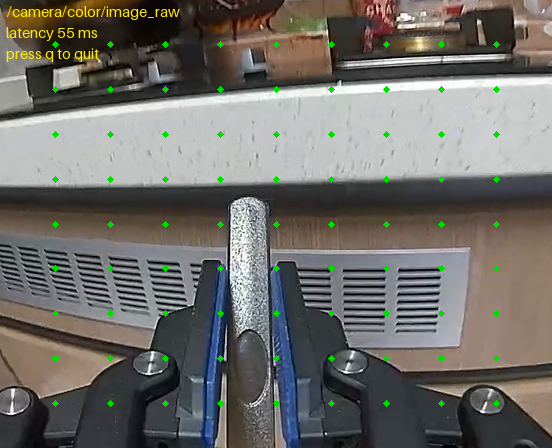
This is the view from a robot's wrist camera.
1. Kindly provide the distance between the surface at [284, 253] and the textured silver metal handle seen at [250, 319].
19.6 centimetres
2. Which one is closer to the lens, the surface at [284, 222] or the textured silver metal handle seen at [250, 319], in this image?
the textured silver metal handle seen at [250, 319]
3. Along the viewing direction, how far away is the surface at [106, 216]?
34.2 centimetres
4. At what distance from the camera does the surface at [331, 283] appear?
31.3 centimetres
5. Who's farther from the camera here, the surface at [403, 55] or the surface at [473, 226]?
the surface at [403, 55]
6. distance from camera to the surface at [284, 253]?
31.2 centimetres
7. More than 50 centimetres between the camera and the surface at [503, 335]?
no
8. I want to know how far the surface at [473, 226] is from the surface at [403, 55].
26.7 centimetres
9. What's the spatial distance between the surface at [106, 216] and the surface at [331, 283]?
18.1 centimetres
